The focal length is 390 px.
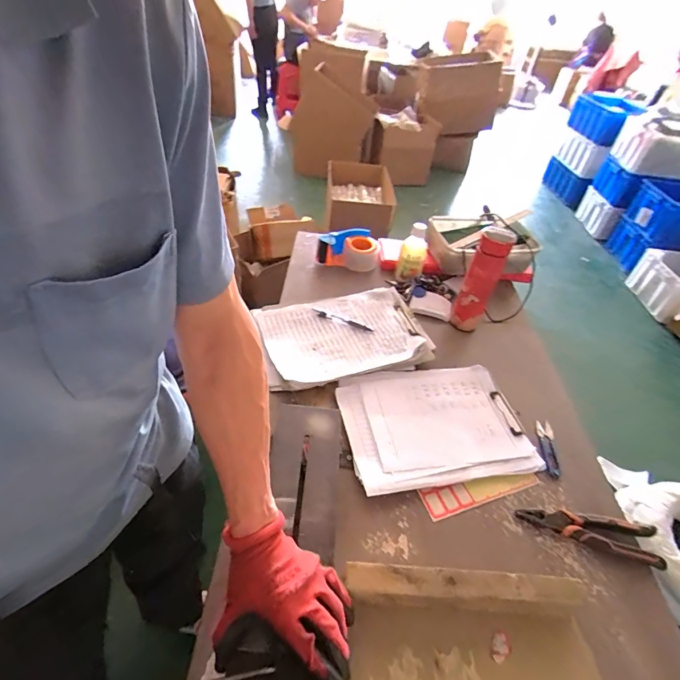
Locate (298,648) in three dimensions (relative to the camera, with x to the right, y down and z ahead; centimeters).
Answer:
(-4.0, 29.5, 37.3)

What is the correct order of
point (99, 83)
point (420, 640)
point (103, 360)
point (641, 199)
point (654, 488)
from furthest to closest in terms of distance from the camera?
1. point (641, 199)
2. point (654, 488)
3. point (420, 640)
4. point (103, 360)
5. point (99, 83)

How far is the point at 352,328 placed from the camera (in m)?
0.790

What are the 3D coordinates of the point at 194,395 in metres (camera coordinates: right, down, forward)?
(-0.142, 0.054, 0.378)

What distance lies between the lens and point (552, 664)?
44.7 cm

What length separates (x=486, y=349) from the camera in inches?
34.51

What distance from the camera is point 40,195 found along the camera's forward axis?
0.187m

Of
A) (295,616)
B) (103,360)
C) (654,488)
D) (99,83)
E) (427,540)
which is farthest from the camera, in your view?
(654,488)

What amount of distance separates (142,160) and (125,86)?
0.118 feet

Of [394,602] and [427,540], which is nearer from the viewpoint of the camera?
[394,602]

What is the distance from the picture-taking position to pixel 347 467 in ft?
1.979

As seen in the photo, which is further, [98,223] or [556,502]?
[556,502]

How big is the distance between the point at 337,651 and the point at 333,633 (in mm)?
16

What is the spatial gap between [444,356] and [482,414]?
21.7 centimetres

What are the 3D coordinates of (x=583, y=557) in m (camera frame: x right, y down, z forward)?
(0.329, 0.295, 0.528)

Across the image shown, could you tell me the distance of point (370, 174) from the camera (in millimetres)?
2049

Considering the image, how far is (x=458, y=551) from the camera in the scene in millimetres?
531

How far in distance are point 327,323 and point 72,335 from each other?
1.926 feet

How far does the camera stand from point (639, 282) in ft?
6.176

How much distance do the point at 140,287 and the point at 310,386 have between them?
1.511 ft

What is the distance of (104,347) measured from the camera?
253 mm

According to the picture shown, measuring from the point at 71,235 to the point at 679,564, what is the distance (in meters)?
1.405

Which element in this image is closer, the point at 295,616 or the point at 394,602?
the point at 295,616
